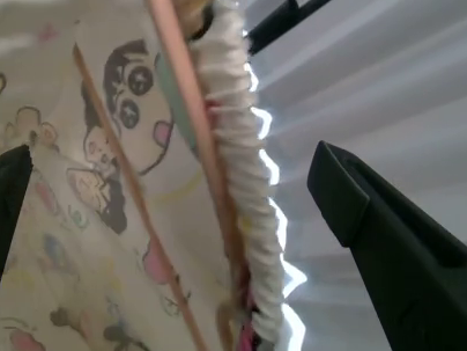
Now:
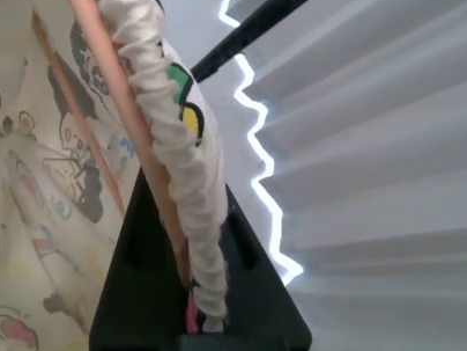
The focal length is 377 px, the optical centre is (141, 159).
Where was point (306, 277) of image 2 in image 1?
[310, 285]
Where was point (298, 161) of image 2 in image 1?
[304, 170]
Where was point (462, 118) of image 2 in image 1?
out of view
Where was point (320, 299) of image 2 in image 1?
[325, 308]
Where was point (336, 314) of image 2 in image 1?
[341, 323]
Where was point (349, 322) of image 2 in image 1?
[354, 332]
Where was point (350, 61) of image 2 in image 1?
[356, 71]
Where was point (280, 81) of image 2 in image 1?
[285, 90]
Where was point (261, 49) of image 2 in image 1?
[266, 58]
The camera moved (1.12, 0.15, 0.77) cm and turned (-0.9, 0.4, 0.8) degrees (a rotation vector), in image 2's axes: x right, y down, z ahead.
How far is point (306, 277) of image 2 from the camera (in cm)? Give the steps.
Same point in image 1: (310, 285)
Lens distortion: small
Without the rotation = (310, 285) rotated by (0.9, -0.4, -0.8) degrees = (308, 276)
Disparity in x = 308 - 306 = 2 px, too small to triangulate
Depth ≈ 123.6 cm
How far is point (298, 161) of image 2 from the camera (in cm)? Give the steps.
Same point in image 1: (304, 170)
Lens distortion: small
Without the rotation = (304, 170) rotated by (0.9, -0.4, -0.8) degrees = (301, 162)
Disparity in x = 301 - 298 = 3 px, too small to triangulate
Depth ≈ 127.2 cm
